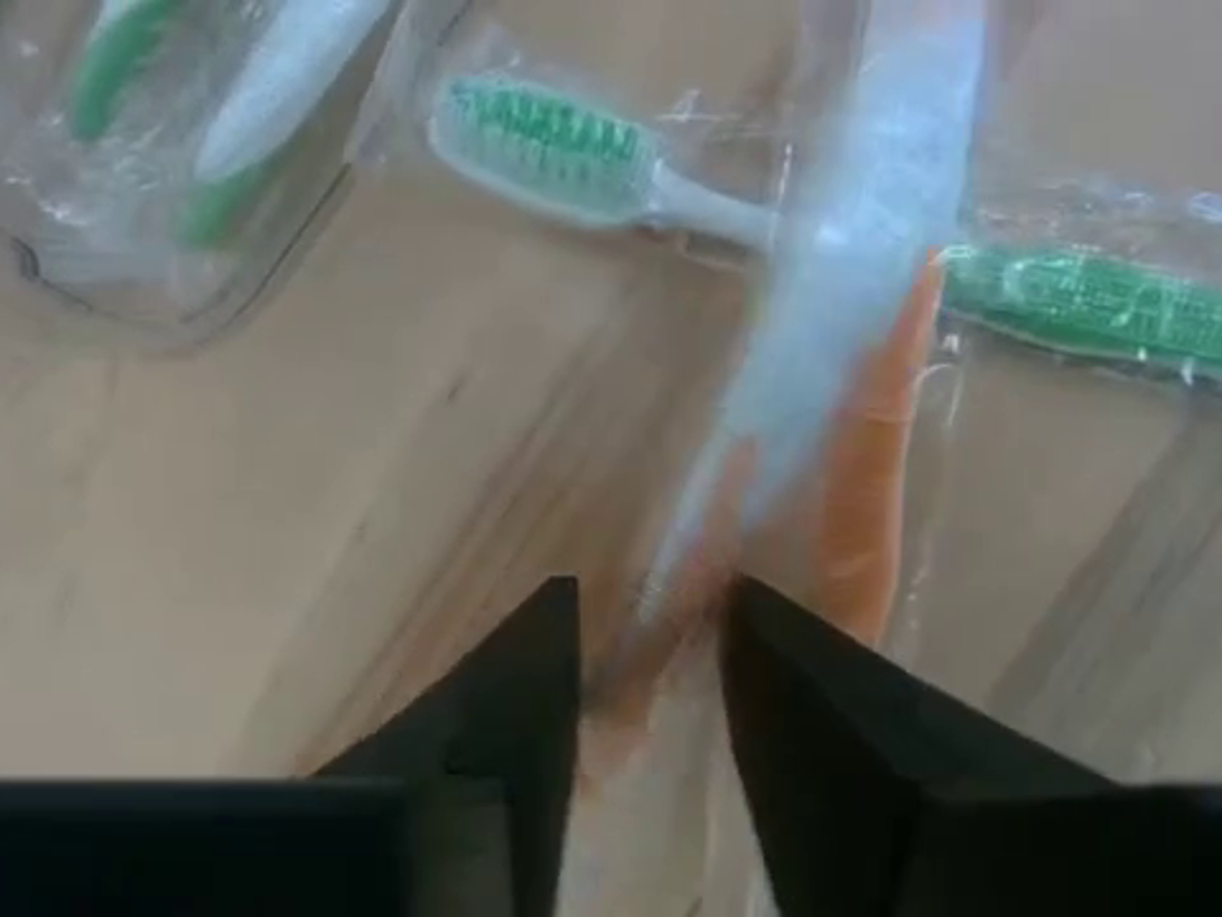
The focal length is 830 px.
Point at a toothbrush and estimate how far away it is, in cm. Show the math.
Location: (571, 161)
Edge pixels: (580, 225), (622, 121)
Span in pixels = √((622 - 580)² + (225 - 121)²) = 112 px
Real span ≈ 1.5 cm
Depth = focal length · real span / span in pixels = 830 · 1.5 / 112 = 11.1 cm
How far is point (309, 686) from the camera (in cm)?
12.8
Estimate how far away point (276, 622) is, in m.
0.13
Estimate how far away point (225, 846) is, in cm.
3.4
